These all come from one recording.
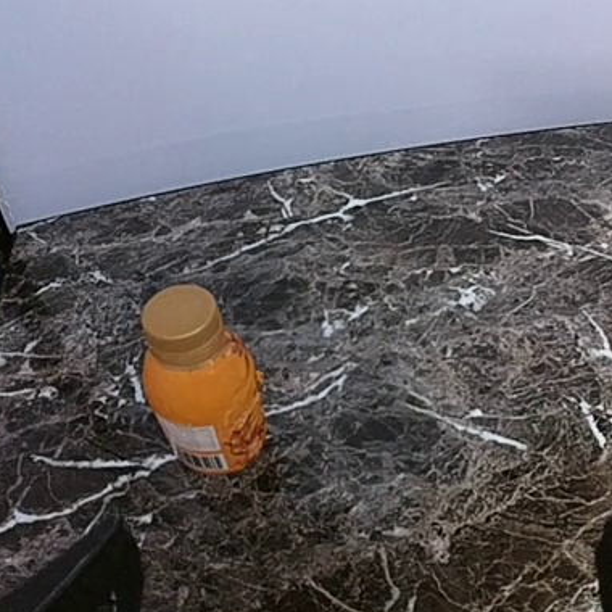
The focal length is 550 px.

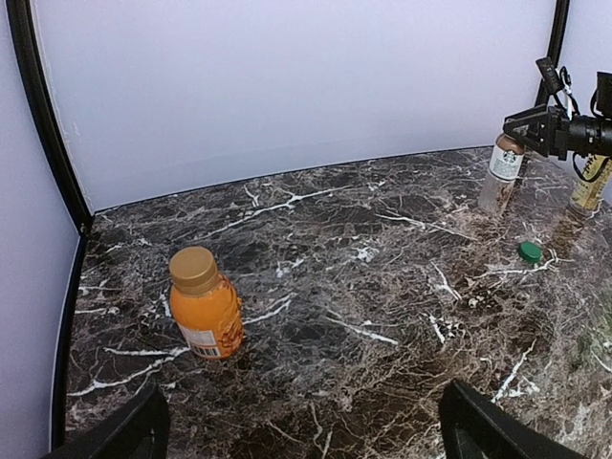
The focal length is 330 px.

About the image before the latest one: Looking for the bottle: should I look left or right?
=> Left
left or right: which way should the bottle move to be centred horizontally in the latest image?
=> Right
